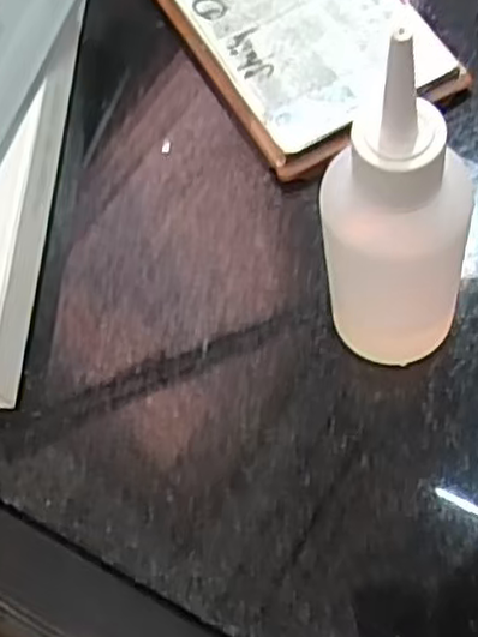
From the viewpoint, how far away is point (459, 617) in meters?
0.274

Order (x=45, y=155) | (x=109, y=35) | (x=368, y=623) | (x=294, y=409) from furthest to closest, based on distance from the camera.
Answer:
(x=109, y=35) > (x=45, y=155) > (x=294, y=409) > (x=368, y=623)

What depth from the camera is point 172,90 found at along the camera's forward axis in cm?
39.8

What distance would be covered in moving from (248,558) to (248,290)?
0.350 feet

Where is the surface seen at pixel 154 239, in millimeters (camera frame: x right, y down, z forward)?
(-34, -32, 356)

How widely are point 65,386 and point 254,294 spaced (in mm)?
82

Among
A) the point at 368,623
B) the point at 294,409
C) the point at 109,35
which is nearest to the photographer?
the point at 368,623

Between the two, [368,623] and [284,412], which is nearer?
[368,623]

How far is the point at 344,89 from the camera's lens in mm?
358

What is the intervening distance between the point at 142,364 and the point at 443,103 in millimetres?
172

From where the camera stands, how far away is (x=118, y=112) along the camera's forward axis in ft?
1.330

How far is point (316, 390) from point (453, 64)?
15.7 cm

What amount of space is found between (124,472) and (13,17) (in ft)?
0.647

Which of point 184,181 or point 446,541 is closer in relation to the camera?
point 446,541

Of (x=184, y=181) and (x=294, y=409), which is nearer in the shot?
(x=294, y=409)

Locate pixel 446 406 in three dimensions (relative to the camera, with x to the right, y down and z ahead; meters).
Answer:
(0.078, 0.033, 0.305)

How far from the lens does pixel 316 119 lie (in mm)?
354

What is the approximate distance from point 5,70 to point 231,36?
0.095m

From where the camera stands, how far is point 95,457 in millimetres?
321

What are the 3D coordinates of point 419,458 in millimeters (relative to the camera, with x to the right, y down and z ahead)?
(67, 52, 299)

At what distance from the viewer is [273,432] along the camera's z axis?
1.026 ft

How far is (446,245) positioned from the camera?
0.792 feet

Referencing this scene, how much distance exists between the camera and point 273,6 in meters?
0.385
